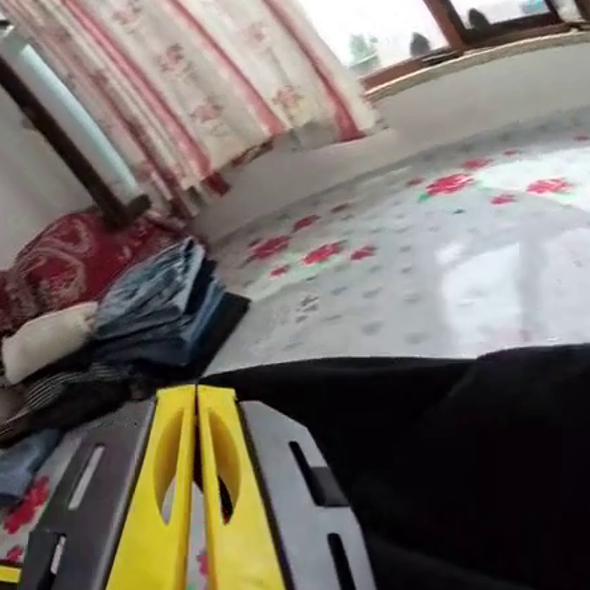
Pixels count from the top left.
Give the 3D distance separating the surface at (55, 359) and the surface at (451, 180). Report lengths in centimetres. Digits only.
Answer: 187.5
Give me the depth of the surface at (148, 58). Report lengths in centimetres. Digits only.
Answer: 205.5
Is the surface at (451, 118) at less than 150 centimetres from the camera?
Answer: no
